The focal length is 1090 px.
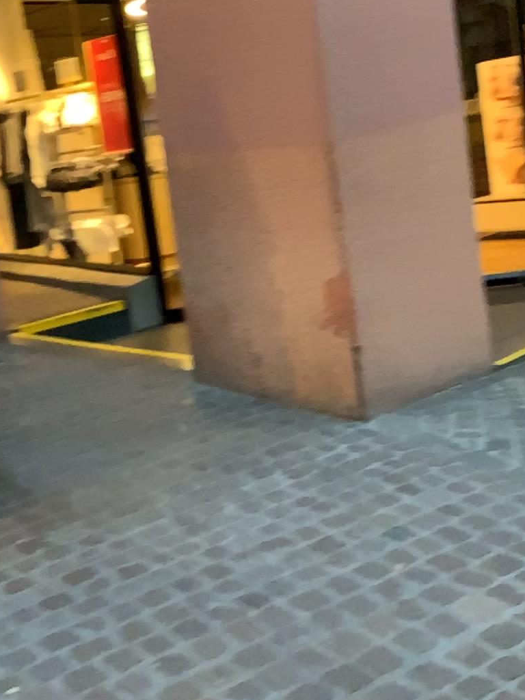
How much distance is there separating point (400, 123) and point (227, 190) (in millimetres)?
776

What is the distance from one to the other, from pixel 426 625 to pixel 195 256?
228 centimetres

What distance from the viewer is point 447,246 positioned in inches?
188

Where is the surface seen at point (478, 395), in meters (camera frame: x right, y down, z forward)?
(0.87, 0.18, 4.49)

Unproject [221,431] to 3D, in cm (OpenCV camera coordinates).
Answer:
(-16, 31, 423)

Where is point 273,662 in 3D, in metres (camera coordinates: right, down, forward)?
(0.02, 0.71, 2.57)

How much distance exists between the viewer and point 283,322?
4299 mm

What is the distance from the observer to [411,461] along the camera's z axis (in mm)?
3746

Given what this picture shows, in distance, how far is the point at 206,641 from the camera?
2.69m

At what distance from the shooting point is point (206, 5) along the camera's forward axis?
4207 mm

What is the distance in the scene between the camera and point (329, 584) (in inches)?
115

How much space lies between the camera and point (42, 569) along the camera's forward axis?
3.17 metres

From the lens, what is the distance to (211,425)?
14.1ft

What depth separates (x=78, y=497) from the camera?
3687 millimetres
